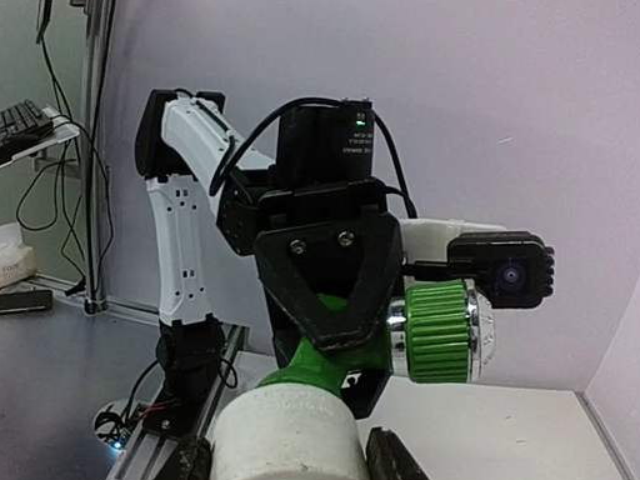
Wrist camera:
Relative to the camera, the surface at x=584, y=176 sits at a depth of 650 mm.
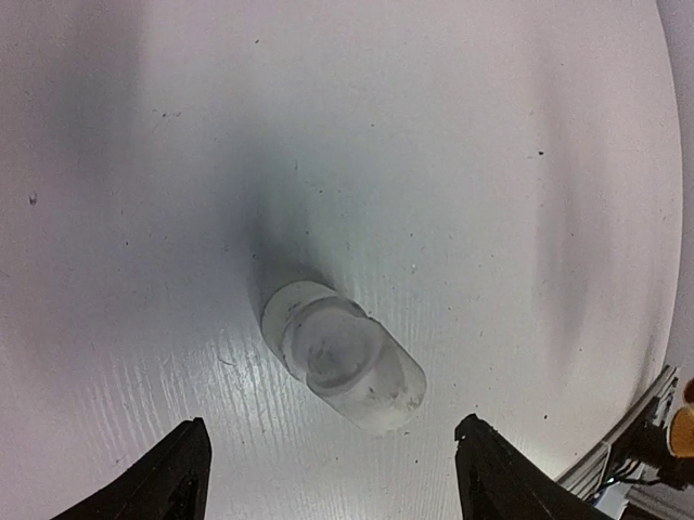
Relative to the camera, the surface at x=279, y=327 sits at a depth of 135 mm.
